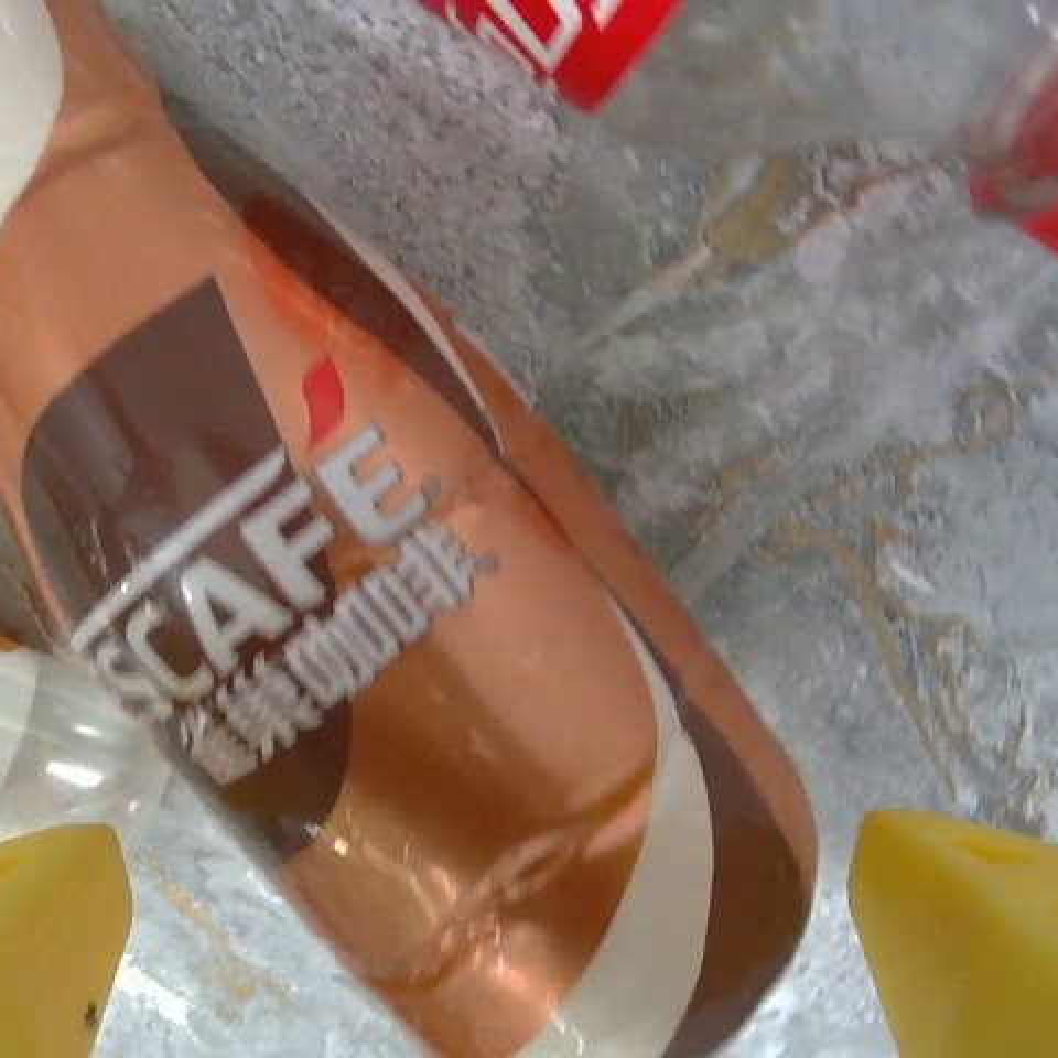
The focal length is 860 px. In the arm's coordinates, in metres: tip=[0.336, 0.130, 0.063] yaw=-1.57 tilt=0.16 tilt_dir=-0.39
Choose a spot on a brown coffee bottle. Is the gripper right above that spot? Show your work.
Brown coffee bottle: at (389, 662)
Where the gripper would land: (488, 855)
Error right in the picture: about -0.009 m
Error up in the picture: about 0.028 m
Picture right, in the arm's axes = (cos(yaw), sin(yaw)) = (cos(-1.57), sin(-1.57)) = (0.001, -1.000)
Picture up, in the arm's axes = (-sin(yaw), cos(yaw)) = (1.000, 0.001)
Move = error right * picture right + error up * picture up = -0.009 * (0.001, -1.000) + 0.028 * (1.000, 0.001) = (0.028, 0.009) m
Target = tip + move = (0.336, 0.130) + (0.028, 0.009) = (0.364, 0.139) m
Distance to move = sqrt(0.028^2 + 0.009^2) = 0.029 m
Lined up (within 0.02 m)? 0.029 >= 0.02, so no
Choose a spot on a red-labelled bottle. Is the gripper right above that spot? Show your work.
Red-labelled bottle: at (763, 67)
Where the gripper would land: (488, 855)
Error right in the picture: about 0.042 m
Error up in the picture: about 0.087 m
Picture right, in the arm's axes = (cos(yaw), sin(yaw)) = (cos(-1.57), sin(-1.57)) = (0.001, -1.000)
Picture up, in the arm's axes = (-sin(yaw), cos(yaw)) = (1.000, 0.001)
Move = error right * picture right + error up * picture up = 0.042 * (0.001, -1.000) + 0.087 * (1.000, 0.001) = (0.087, -0.042) m
Target = tip + move = (0.336, 0.130) + (0.087, -0.042) = (0.423, 0.088) m
Distance to move = sqrt(0.087^2 + (-0.042)^2) = 0.097 m
Lined up (within 0.02 m)? 0.097 >= 0.02, so no
